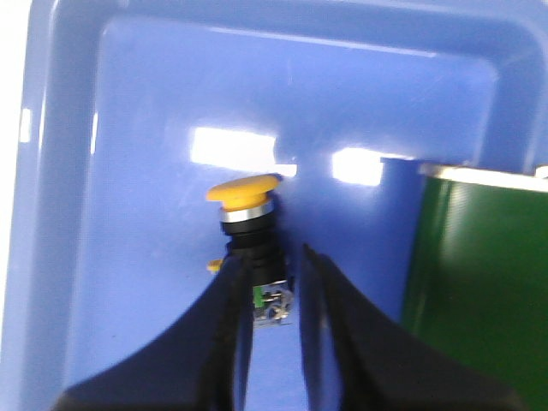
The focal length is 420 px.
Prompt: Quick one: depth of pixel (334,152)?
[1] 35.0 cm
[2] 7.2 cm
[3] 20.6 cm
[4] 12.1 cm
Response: 3

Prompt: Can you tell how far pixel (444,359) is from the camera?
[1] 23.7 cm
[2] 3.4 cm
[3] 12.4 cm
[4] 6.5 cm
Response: 4

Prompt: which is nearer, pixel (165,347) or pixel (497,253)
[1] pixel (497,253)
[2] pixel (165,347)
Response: 2

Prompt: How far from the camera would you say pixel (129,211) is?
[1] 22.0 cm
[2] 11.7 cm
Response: 1

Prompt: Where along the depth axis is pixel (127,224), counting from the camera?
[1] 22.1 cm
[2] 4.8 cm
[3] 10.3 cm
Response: 1

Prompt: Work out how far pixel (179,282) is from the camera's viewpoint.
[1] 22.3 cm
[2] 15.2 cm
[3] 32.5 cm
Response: 1

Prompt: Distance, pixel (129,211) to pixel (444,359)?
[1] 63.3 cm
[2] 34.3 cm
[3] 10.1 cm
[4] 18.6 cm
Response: 4

